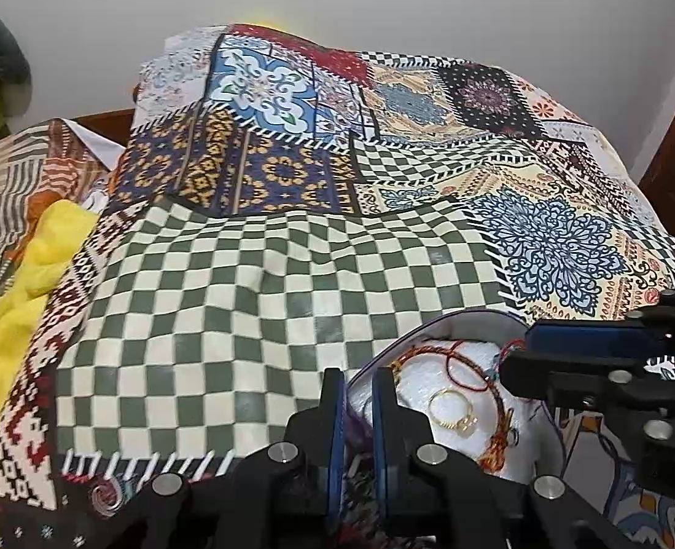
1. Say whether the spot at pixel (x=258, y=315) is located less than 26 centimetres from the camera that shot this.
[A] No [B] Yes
B
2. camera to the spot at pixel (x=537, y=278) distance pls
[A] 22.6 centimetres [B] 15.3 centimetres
A
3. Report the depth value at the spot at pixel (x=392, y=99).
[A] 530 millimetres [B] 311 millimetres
A
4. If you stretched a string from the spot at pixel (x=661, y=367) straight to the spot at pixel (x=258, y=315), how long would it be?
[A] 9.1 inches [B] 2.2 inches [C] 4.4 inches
A
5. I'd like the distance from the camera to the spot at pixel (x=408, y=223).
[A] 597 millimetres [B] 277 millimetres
B
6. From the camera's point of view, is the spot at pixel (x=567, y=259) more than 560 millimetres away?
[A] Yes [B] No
B
